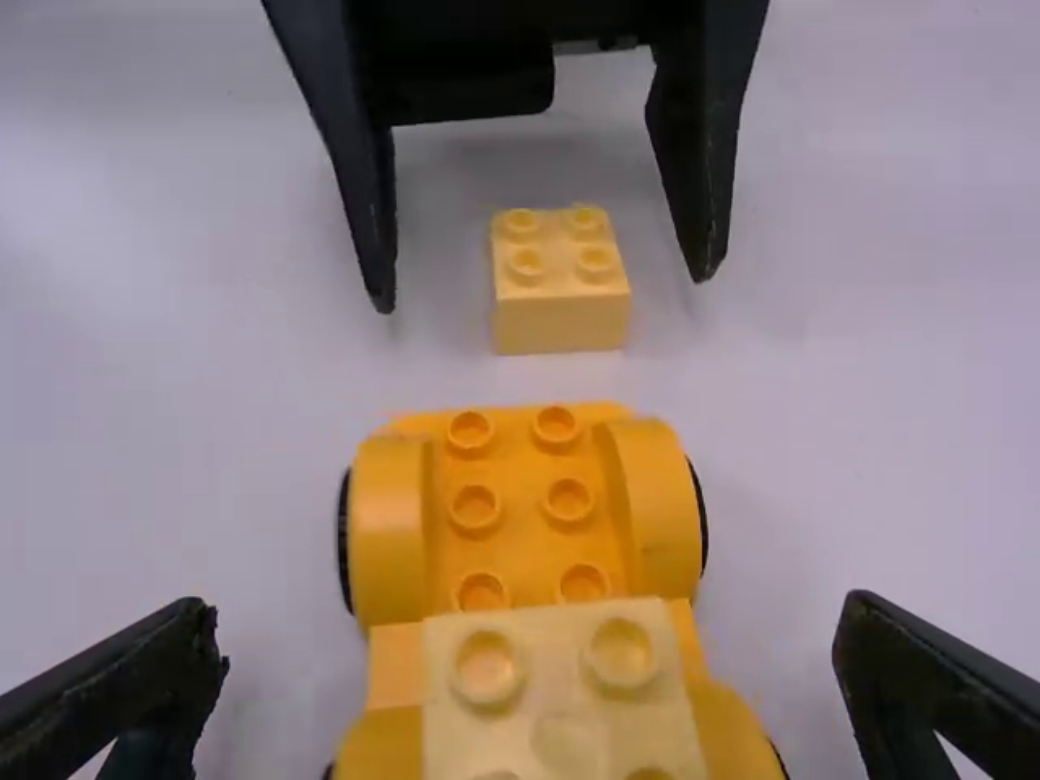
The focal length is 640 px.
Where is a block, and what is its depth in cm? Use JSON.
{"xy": [558, 268], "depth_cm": 15.5}
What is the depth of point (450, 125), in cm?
23.8
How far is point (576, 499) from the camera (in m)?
0.113
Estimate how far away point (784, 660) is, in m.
0.117
